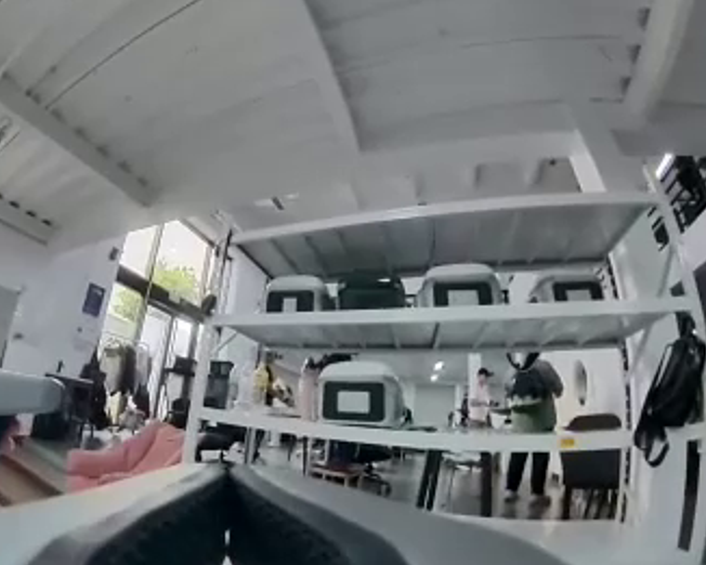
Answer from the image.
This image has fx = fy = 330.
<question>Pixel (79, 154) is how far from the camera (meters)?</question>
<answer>1.91m</answer>
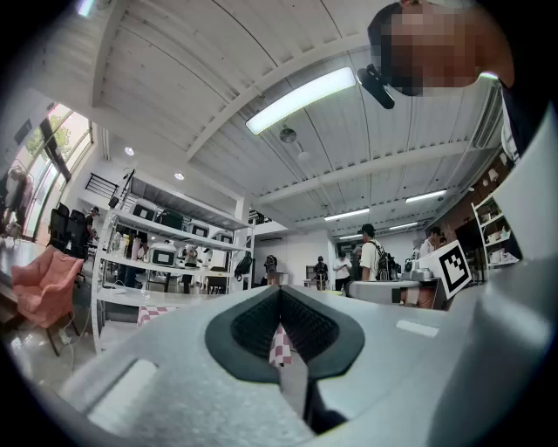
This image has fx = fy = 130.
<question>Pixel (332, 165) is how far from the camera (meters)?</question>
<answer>2.31m</answer>
